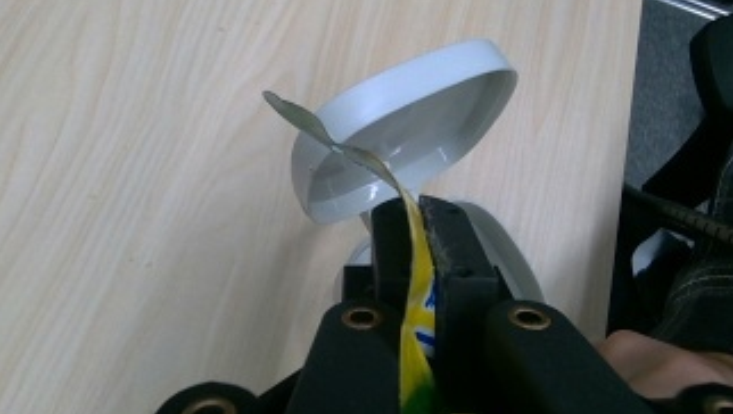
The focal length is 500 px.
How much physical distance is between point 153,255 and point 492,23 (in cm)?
27.8

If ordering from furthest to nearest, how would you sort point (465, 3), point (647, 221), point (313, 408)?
point (647, 221) > point (465, 3) > point (313, 408)

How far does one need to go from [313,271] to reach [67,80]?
0.19 metres

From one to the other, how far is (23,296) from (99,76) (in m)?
0.14

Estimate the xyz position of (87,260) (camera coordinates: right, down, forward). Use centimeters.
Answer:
(-15.6, 3.0, 27.6)

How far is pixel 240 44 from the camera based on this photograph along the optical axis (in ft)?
1.07

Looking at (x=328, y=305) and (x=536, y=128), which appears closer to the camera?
(x=328, y=305)

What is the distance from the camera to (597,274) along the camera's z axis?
0.31 meters

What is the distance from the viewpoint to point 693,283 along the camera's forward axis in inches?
10.54

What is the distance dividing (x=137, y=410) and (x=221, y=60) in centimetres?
21.4

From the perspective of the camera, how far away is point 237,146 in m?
0.31

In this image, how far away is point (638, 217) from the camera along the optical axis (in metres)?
0.40

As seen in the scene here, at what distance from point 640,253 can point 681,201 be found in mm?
146

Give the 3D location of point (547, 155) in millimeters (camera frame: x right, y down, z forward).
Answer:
(122, -35, 332)

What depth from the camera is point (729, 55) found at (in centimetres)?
35.1

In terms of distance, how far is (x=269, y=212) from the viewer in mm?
297

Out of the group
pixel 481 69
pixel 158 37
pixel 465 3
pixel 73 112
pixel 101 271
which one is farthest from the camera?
pixel 465 3

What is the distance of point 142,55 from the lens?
0.32 m

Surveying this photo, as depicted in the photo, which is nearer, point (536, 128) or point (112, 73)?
point (112, 73)

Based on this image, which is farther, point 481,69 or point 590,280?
point 590,280

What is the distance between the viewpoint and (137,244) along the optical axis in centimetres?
28.2

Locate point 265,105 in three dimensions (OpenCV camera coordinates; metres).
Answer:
(-0.065, -0.065, 0.317)

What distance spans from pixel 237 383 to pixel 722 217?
0.29 meters
